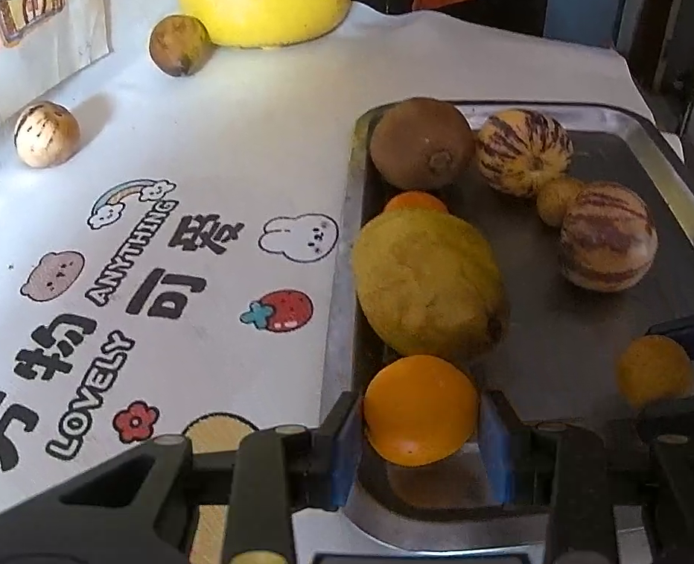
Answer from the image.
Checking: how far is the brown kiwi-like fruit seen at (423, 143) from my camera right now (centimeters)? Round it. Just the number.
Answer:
27
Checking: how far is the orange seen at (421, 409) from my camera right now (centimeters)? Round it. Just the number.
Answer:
15
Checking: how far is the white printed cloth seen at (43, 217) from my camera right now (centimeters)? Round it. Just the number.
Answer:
30
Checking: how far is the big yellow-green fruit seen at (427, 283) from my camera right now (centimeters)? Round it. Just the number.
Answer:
18
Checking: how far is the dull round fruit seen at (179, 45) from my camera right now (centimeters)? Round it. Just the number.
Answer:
42
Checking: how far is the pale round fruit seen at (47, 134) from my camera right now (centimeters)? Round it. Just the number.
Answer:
32
